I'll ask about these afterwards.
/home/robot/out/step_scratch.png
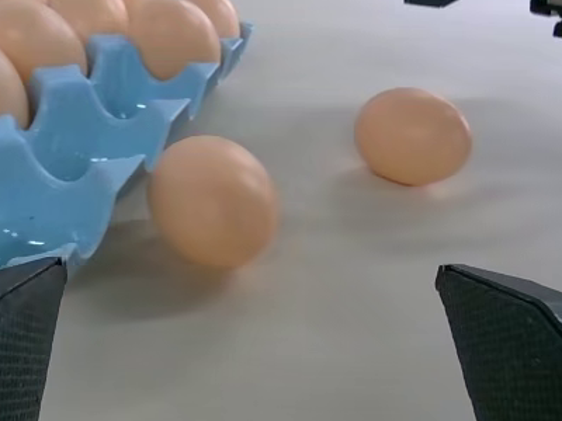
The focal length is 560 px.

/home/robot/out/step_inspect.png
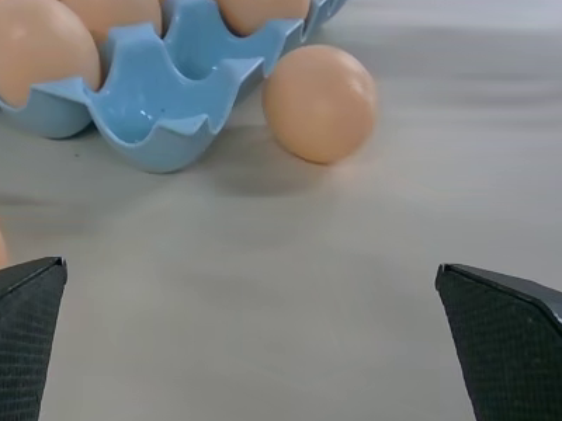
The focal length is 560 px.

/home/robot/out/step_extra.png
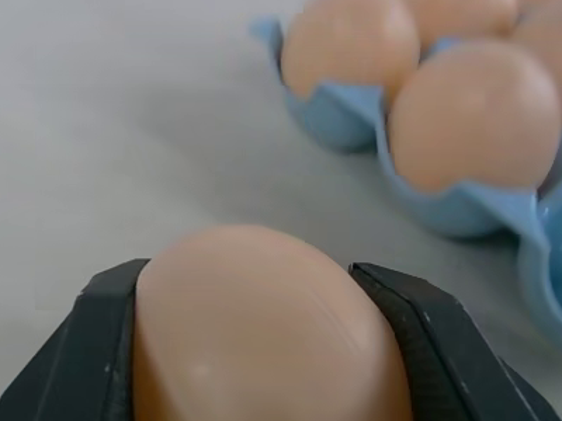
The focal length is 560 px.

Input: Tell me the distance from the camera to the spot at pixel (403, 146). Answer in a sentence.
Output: From the lens, the spot at pixel (403, 146) is about 14.3 cm away.
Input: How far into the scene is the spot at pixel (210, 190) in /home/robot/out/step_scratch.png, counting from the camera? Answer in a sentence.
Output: From the lens, the spot at pixel (210, 190) in /home/robot/out/step_scratch.png is about 17.1 cm away.
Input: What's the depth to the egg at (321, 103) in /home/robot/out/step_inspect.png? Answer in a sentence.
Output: The range from the camera to the egg at (321, 103) in /home/robot/out/step_inspect.png is 20.1 cm.
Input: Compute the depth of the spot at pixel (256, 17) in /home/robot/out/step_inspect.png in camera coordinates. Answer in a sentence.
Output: The depth of the spot at pixel (256, 17) in /home/robot/out/step_inspect.png is 25.0 cm.
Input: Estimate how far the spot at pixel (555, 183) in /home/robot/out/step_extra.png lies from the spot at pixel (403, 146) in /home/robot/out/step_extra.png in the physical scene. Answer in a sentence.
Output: The spot at pixel (403, 146) in /home/robot/out/step_extra.png and the spot at pixel (555, 183) in /home/robot/out/step_extra.png sit about 3.9 cm from each other.
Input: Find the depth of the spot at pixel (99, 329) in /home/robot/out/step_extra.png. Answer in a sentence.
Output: Seen from the camera, the spot at pixel (99, 329) in /home/robot/out/step_extra.png lies at a depth of 6.9 cm.
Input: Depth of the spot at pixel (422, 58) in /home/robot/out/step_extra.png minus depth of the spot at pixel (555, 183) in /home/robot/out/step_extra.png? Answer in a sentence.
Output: Seen from the camera, the spot at pixel (422, 58) in /home/robot/out/step_extra.png lies further off than the spot at pixel (555, 183) in /home/robot/out/step_extra.png by about 3.0 cm.
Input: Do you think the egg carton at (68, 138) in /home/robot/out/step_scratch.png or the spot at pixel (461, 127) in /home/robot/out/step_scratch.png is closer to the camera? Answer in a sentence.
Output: Between the egg carton at (68, 138) in /home/robot/out/step_scratch.png and the spot at pixel (461, 127) in /home/robot/out/step_scratch.png, the one that comes first in depth is the egg carton at (68, 138) in /home/robot/out/step_scratch.png.
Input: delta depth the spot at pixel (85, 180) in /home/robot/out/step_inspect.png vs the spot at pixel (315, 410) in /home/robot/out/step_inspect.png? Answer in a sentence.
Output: Depth-wise, the spot at pixel (85, 180) in /home/robot/out/step_inspect.png exceeds the spot at pixel (315, 410) in /home/robot/out/step_inspect.png by 6.8 cm.
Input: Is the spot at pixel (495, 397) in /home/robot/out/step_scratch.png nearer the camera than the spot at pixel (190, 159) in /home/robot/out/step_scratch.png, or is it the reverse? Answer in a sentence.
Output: Weighing the spot at pixel (495, 397) in /home/robot/out/step_scratch.png against the spot at pixel (190, 159) in /home/robot/out/step_scratch.png for camera distance, the nearer is the spot at pixel (495, 397) in /home/robot/out/step_scratch.png.
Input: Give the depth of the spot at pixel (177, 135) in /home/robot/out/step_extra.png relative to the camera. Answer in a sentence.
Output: The spot at pixel (177, 135) in /home/robot/out/step_extra.png is at a depth of 17.9 cm.
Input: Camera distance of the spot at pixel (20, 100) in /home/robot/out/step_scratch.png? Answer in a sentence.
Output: Measured from the camera, the spot at pixel (20, 100) in /home/robot/out/step_scratch.png is 19.0 cm away.
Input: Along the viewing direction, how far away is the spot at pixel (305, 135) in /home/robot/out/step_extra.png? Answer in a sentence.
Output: The range from the camera to the spot at pixel (305, 135) in /home/robot/out/step_extra.png is 19.1 cm.
